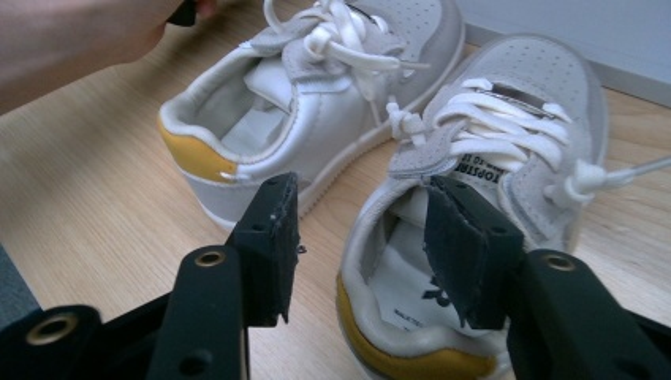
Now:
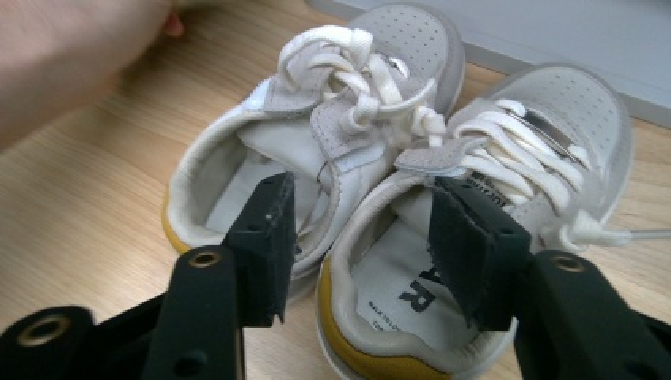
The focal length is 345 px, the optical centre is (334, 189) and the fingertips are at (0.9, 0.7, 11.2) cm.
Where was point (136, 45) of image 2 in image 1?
[167, 5]
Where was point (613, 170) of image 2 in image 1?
[591, 118]
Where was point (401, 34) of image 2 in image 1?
[397, 5]
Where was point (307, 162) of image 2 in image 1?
[284, 94]
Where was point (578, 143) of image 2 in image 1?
[550, 101]
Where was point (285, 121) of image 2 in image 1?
[274, 60]
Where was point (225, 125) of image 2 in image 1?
[226, 61]
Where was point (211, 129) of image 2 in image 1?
[216, 64]
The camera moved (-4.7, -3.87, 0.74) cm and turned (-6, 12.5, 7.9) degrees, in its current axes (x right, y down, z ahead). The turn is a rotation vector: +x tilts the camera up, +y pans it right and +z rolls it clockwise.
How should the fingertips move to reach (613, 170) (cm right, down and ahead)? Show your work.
Match in image 1: (591, 118)
Lens distortion: small
With the camera's turn undone = (591, 118) rotated by (6, -12.5, -7.9) degrees = (482, 63)
Parallax in x = 482 - 613 = -131 px
Pixels from centre = 482 - 334 = 148 px
Depth = (focal length * move right - pixels from centre * move ahead) / parallax = (345 * (-4.7) - 148 * 0.74) / (-131) = (-1621.5 - 109.52) / (-131) = -1731.02 / (-131) = 13.2 cm
Right of the camera = (x - centre x) * depth / focal length = (613 - 334) * 13.2 / 345 = 10.7 cm
Down from the camera = (y - centre y) * depth / focal length = (170 - 189) * 13.2 / 345 = -0.7 cm
From the fingertips = (right, down, depth) - fingertips = (10.7, -0.7, 13.2) - (0.9, 0.7, 11.2) = (9.8, -1.4, 2.0) cm
Would the fingertips close on that exact spot? no
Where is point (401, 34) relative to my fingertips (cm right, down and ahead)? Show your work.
Match in image 1: (397, 5)
Lens distortion: small
With the camera's turn undone = (397, 5) rotated by (6, -12.5, -7.9) degrees = (293, -45)
Parallax in x = 293 - 401 = -108 px
Pixels from centre = 293 - 334 = -41 px
Depth = (focal length * move right - pixels from centre * move ahead) / parallax = (345 * (-4.7) - (-41) * 0.74) / (-108) = (-1621.5 - (-30.34)) / (-108) = -1591.16 / (-108) = 14.7 cm
Right of the camera = (x - centre x) * depth / focal length = (401 - 334) * 14.7 / 345 = 2.9 cm
Down from the camera = (y - centre y) * depth / focal length = (34 - 189) * 14.7 / 345 = -6.6 cm
From the fingertips = (right, down, depth) - fingertips = (2.9, -6.6, 14.7) - (0.9, 0.7, 11.2) = (2.0, -7.3, 3.5) cm
Would the fingertips close on that exact spot? no
